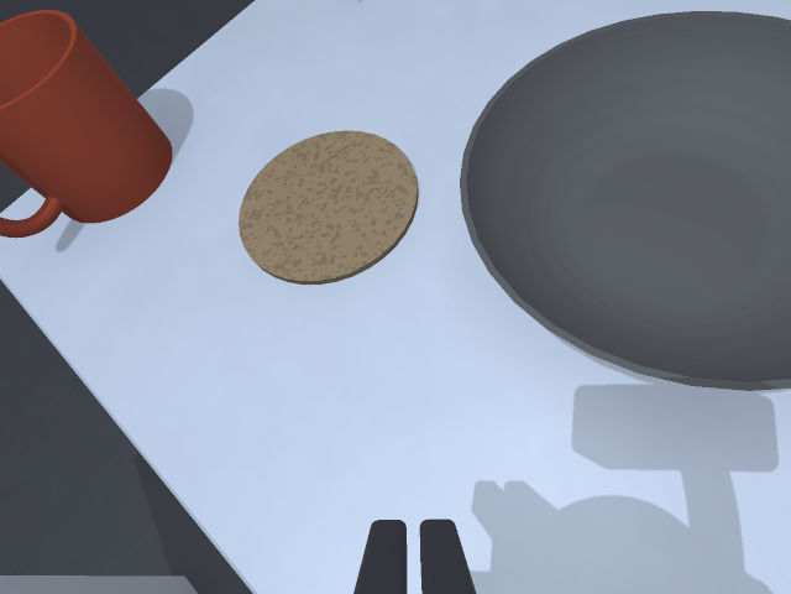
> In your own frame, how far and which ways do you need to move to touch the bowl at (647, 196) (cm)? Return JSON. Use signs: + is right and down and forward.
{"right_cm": 11.4, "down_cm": -9.4, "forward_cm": 14.0}
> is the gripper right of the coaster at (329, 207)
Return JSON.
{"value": true}
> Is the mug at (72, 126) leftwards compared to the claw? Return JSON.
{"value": true}
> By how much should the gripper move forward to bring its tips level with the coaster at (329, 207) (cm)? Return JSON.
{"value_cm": 17.5}
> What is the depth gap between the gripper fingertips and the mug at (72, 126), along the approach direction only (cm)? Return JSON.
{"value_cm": 16.1}
